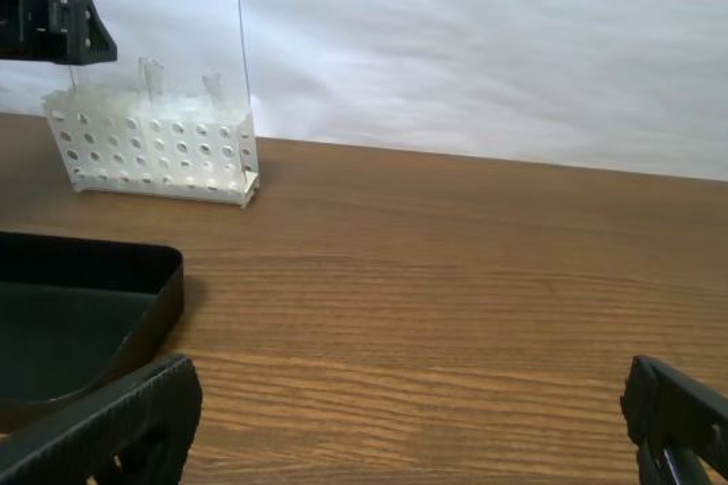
Query: Which is nearer to the fingers' tips: the black tray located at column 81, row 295 or the white perforated plastic rack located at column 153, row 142? Use a full sentence.
Result: Out of the black tray and the white perforated plastic rack, the TCP is closer to the black tray.
